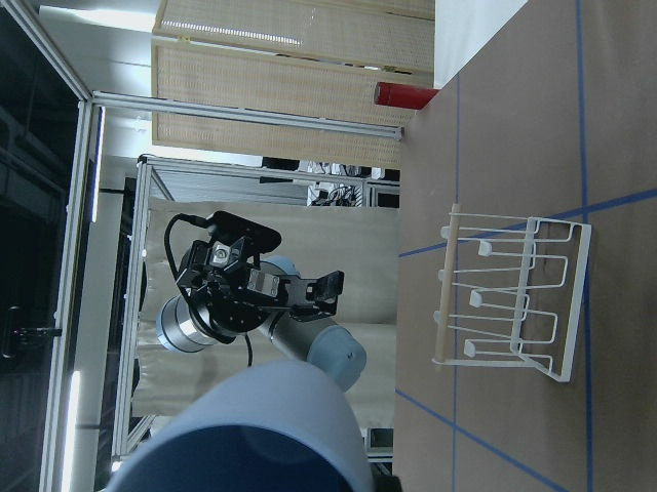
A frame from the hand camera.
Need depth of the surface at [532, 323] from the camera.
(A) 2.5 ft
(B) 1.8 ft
A

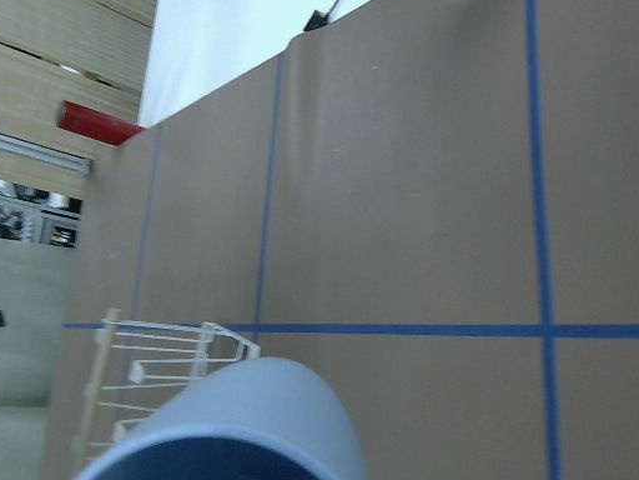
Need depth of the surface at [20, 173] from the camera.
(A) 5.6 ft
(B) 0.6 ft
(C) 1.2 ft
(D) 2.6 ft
A

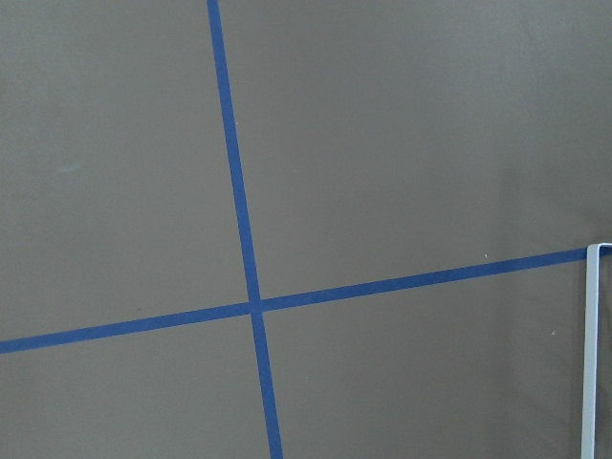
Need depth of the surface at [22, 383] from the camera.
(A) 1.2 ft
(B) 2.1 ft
A

